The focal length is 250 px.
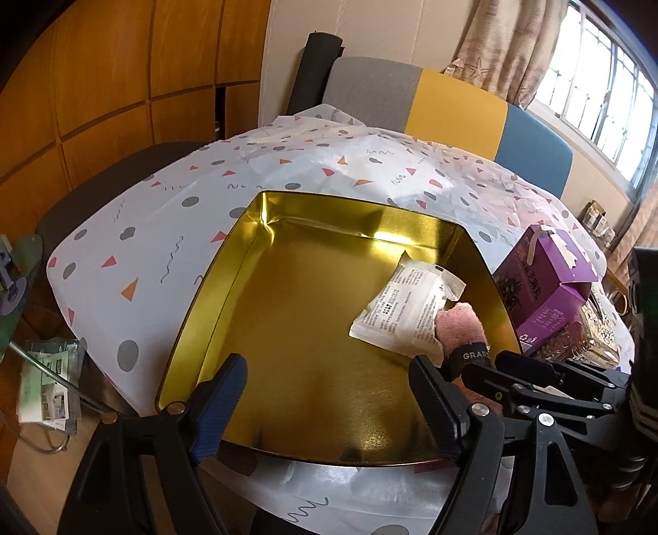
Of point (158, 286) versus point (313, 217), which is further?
point (313, 217)

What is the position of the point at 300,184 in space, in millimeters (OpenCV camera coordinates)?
(-47, -180, 418)

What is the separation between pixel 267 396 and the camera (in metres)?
0.180

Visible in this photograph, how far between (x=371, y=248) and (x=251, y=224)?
15.2cm

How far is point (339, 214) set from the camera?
1.040ft

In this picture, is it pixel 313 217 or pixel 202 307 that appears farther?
pixel 313 217

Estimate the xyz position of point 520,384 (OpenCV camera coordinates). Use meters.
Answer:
(0.110, 0.055, 0.104)

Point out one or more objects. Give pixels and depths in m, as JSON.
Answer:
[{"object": "tin", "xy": [230, 268], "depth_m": 0.241}, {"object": "patterned tablecloth", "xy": [288, 173], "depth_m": 0.437}, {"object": "dishcloth", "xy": [459, 325], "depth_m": 0.198}]

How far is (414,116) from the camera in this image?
2.563ft

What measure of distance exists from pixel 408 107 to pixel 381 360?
3.251 ft

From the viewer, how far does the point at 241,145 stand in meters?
0.578

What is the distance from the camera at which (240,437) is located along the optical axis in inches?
6.05

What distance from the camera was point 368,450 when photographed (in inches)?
6.23

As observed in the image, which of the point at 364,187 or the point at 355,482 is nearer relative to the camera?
the point at 355,482

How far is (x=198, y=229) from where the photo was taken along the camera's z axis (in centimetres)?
31.2

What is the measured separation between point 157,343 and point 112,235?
243 mm

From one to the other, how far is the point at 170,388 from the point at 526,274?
33.1cm

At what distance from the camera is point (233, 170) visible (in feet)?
1.422
